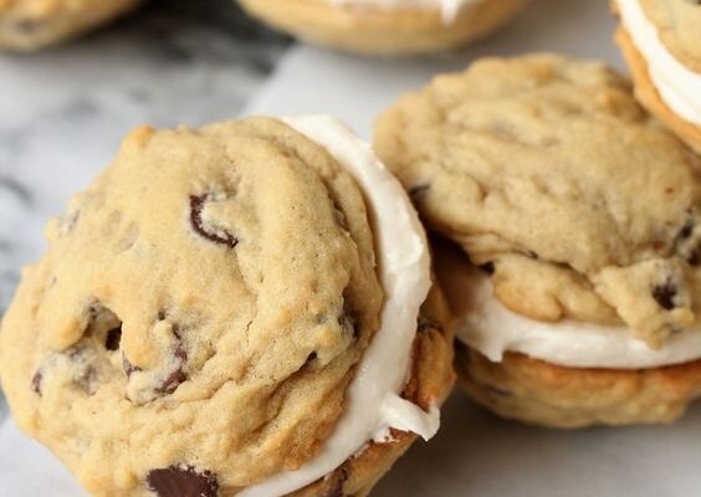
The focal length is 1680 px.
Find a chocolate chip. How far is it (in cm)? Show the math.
Location: (203, 229)
Opposite edges: (190, 195), (231, 247)
Span in pixels = sqrt((231 - 190)^2 + (247 - 195)^2) = 66 px
Actual span: about 1.0 cm
Depth = focal length * actual span / span in pixels = 1680 * 1.0 / 66 = 25.5 cm
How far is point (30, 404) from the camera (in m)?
0.26
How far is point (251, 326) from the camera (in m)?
0.24
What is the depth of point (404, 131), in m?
0.29
